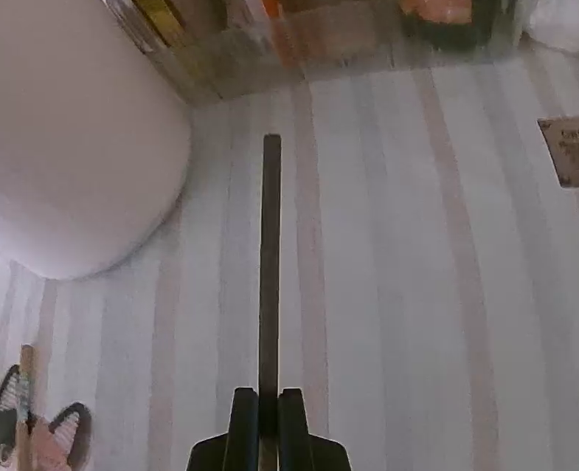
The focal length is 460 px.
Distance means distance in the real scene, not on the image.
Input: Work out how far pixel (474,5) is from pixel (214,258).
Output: roughly 8.8 inches
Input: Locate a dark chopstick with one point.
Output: (271,264)
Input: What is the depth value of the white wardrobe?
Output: I can't answer that: there isn't a white wardrobe in the photo.
